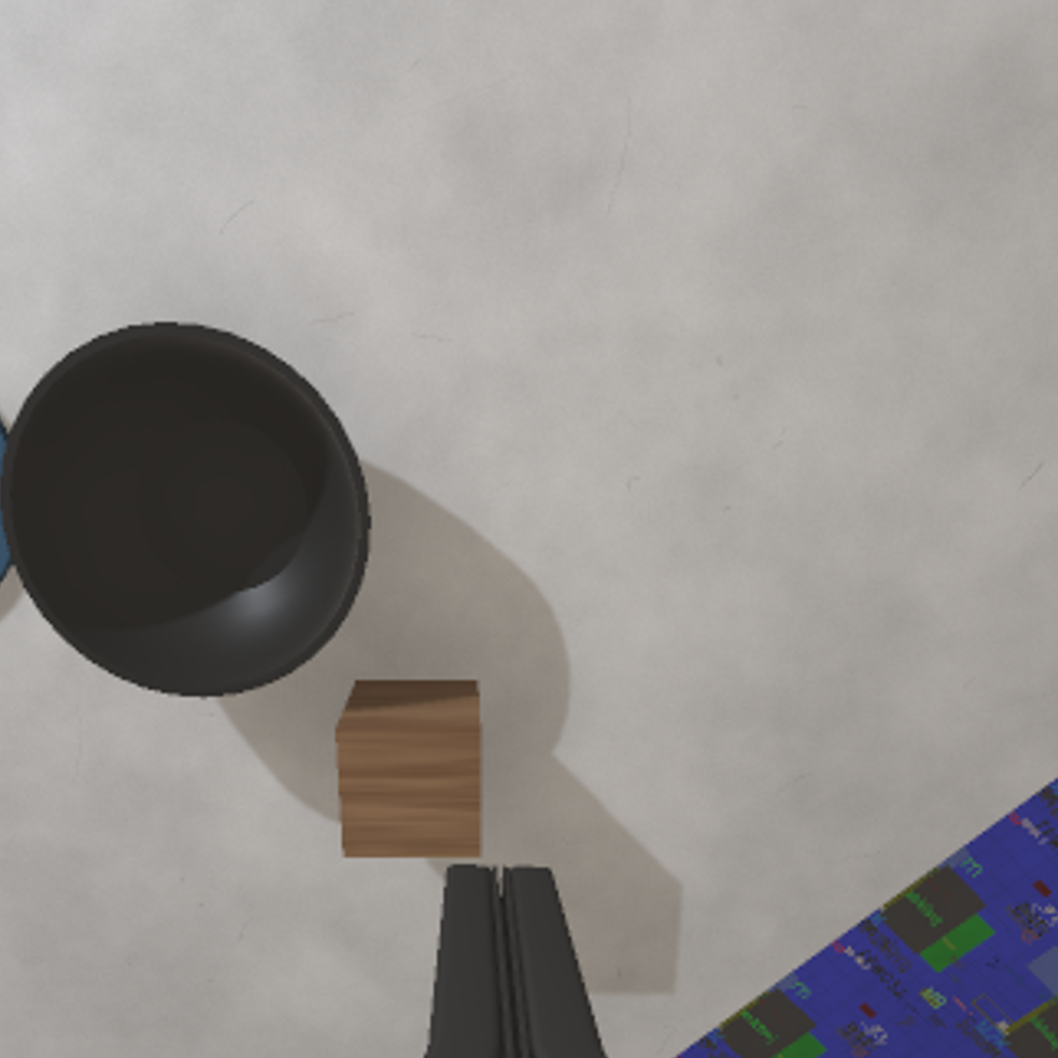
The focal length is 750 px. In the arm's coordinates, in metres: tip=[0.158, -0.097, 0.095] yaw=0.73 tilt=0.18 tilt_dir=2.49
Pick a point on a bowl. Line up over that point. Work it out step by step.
Bowl: at (185, 510)
Going straight down, the gripper lands at: (477, 626)
Gap right in the picture ≈ -0.093 m
Gap up in the picture ≈ 0.035 m
Picture right, in the arm's axes = (cos(yaw), sin(yaw)) = (cos(0.73), sin(0.73)) = (0.745, 0.667)
Picture up, in the arm's axes = (-sin(yaw), cos(yaw)) = (-0.667, 0.745)
Move = gap right × picture right + gap up × picture up = -0.093 × (0.745, 0.667) + 0.035 × (-0.667, 0.745) = (-0.093, -0.036) m
Goal = tip + move = (0.158, -0.097) + (-0.093, -0.036) = (0.065, -0.133) m
Distance to move = √((-0.093)² + (-0.036)²) = 0.100 m
Lined up to begin with (within 0.02 m)? 0.100 ≥ 0.02, so no
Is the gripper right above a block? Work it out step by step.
Block: at (412, 770)
Going straight down, the gripper lands at: (477, 626)
Gap right in the picture ≈ -0.018 m
Gap up in the picture ≈ -0.032 m
Picture right, in the arm's axes = (cos(yaw), sin(yaw)) = (cos(0.73), sin(0.73)) = (0.745, 0.667)
Picture up, in the arm's axes = (-sin(yaw), cos(yaw)) = (-0.667, 0.745)
Move = gap right × picture right + gap up × picture up = -0.018 × (0.745, 0.667) + (-0.032) × (-0.667, 0.745) = (0.008, -0.036) m
Goal = tip + move = (0.158, -0.097) + (0.008, -0.036) = (0.166, -0.133) m
Distance to move = √(0.008² + (-0.036)²) = 0.037 m
Lined up (within 0.02 m)? 0.037 ≥ 0.02, so no
